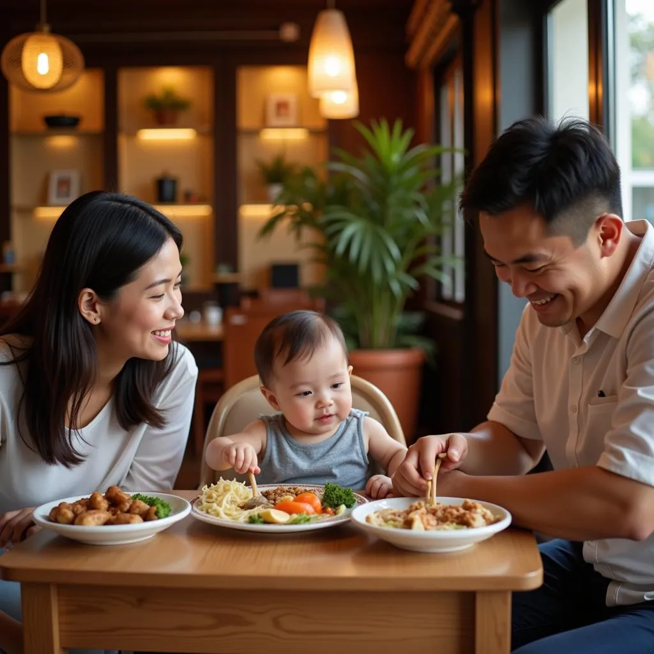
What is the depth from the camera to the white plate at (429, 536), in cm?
130.7
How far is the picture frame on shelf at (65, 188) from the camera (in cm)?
746.9
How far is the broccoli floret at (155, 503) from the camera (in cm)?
145.7
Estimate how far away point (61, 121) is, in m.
7.26
